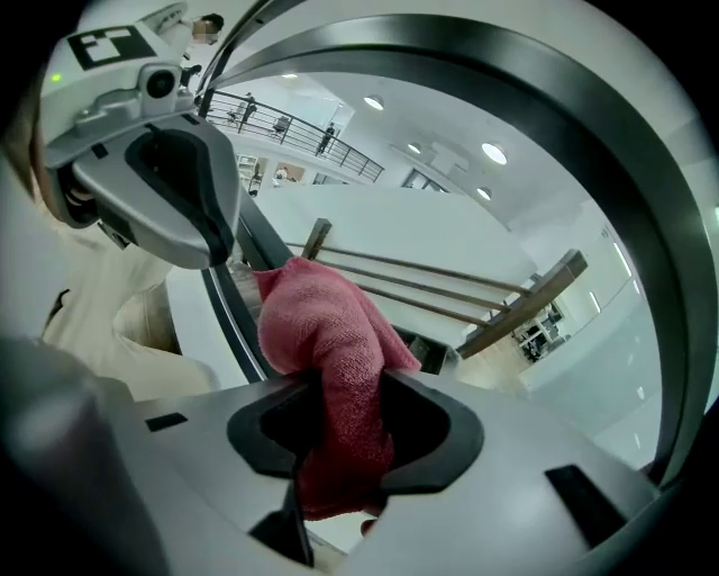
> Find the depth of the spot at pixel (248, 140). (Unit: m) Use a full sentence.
From the lens, the spot at pixel (248, 140) is about 3.21 meters away.
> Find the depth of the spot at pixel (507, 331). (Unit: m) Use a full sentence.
From the lens, the spot at pixel (507, 331) is about 1.08 meters away.
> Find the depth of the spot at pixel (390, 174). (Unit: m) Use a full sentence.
From the lens, the spot at pixel (390, 174) is about 7.58 meters away.
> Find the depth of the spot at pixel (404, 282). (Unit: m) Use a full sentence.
From the lens, the spot at pixel (404, 282) is about 1.65 meters away.
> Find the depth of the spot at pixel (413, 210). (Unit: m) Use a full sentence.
From the lens, the spot at pixel (413, 210) is about 1.49 meters away.
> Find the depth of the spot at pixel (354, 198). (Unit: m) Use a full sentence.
From the lens, the spot at pixel (354, 198) is about 1.84 meters away.
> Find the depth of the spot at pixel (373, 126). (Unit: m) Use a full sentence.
The depth of the spot at pixel (373, 126) is 5.24 meters.
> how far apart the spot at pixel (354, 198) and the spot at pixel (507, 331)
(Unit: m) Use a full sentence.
The 3D distance between the spot at pixel (354, 198) and the spot at pixel (507, 331) comes to 1.99 meters.
